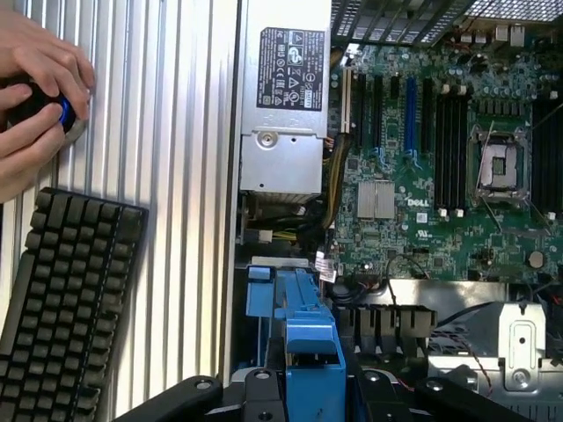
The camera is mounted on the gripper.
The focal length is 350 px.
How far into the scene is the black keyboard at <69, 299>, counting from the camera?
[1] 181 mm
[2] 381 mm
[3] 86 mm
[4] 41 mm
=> [2]
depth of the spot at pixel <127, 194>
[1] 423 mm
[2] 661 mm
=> [1]
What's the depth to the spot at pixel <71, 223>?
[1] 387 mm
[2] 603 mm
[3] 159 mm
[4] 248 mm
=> [1]
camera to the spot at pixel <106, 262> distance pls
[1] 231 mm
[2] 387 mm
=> [2]
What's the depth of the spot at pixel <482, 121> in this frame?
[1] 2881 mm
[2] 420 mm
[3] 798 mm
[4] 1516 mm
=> [2]
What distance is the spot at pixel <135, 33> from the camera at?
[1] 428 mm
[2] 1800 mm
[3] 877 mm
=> [1]
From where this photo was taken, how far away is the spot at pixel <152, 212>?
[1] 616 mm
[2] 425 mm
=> [2]
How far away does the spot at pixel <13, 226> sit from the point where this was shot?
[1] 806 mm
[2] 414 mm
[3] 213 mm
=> [2]
